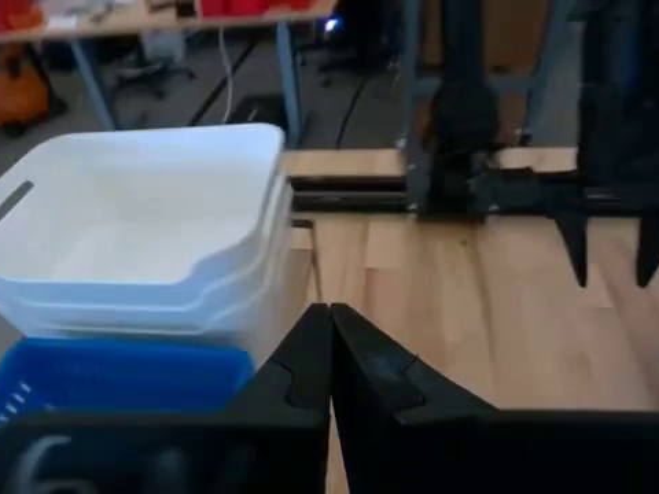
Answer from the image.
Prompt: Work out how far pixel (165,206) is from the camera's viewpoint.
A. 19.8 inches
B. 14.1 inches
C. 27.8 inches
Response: B.

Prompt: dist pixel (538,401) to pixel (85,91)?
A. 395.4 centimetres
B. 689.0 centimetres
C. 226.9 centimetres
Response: A.

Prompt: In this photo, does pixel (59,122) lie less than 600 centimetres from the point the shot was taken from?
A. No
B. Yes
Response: B.

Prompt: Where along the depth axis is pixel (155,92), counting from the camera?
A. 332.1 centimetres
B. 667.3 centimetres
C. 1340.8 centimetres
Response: A.

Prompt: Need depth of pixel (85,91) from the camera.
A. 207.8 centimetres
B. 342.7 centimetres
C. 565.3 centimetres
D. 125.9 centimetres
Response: B.

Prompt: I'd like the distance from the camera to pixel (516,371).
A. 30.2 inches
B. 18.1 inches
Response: B.

